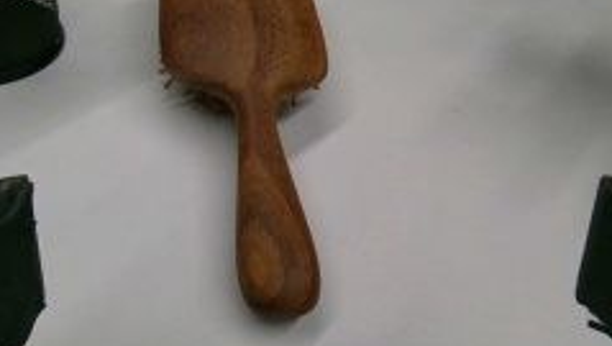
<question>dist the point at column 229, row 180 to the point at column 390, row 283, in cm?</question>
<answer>8.4 cm.</answer>
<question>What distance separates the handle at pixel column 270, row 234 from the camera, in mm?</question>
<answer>200 mm.</answer>
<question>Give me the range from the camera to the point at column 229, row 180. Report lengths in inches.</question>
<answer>9.9 in.</answer>
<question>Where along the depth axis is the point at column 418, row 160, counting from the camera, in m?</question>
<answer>0.284 m.</answer>
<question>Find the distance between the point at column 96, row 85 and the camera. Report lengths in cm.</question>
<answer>28.2 cm.</answer>
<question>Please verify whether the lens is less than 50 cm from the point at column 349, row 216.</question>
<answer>Yep.</answer>
